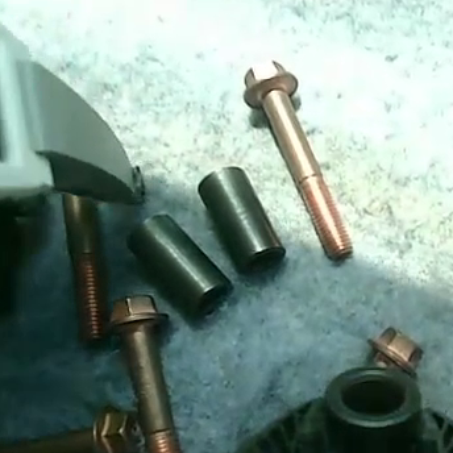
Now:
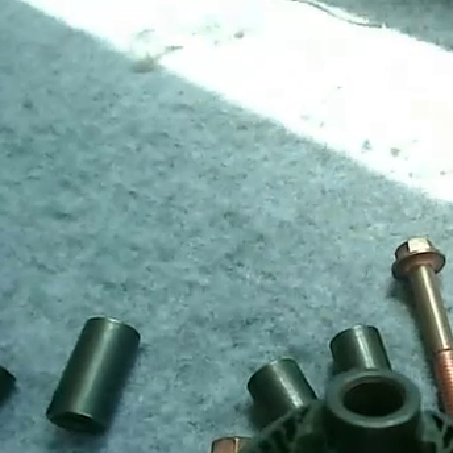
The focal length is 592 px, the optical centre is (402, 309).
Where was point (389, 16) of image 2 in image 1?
out of view
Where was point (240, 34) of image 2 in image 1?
out of view
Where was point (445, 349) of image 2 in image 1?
[311, 175]
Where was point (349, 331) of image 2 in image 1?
[214, 173]
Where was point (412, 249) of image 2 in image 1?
[259, 77]
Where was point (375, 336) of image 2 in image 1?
[241, 176]
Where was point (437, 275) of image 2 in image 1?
[292, 98]
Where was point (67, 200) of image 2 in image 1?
out of view
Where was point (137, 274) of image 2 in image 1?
out of view
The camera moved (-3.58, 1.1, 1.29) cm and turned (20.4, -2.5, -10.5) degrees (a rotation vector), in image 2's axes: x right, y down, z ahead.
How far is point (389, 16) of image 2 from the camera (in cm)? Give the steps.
Same point in image 1: out of view, so can't triangulate
Depth by eye ≈ 31.9 cm
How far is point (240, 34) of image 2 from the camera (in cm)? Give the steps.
Same point in image 1: out of view, so can't triangulate
Depth by eye ≈ 30.4 cm
